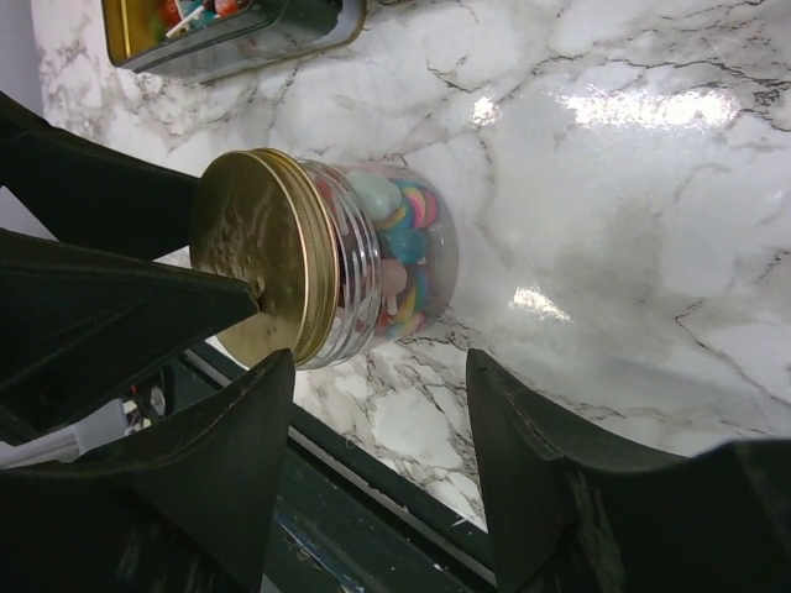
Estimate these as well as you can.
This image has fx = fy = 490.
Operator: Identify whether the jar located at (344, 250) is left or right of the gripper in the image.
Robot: left
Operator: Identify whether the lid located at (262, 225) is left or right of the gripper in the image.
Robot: left
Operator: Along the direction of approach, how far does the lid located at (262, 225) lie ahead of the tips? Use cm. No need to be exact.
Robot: 5cm
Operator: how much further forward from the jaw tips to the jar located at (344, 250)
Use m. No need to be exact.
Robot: 0.03m
